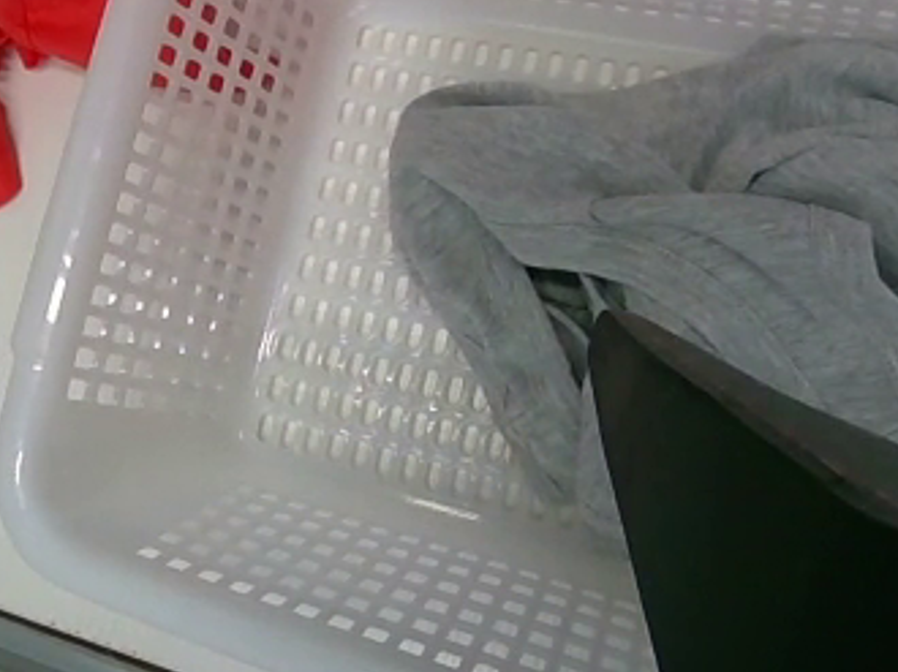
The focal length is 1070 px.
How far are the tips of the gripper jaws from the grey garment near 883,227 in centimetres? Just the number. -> 21.0
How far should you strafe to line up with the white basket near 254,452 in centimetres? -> left: 1.3
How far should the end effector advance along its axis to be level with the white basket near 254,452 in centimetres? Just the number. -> 10.3
